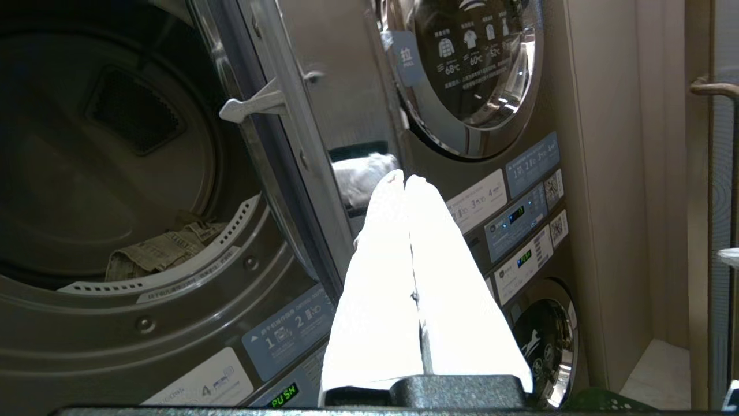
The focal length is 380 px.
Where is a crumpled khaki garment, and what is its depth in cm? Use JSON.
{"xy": [155, 255], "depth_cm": 53.5}
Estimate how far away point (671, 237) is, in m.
1.458
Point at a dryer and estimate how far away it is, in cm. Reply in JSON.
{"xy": [86, 150], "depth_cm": 48.2}
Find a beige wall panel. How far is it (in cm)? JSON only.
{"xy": [611, 174], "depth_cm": 126.8}
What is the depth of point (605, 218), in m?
1.307
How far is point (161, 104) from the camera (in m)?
0.528
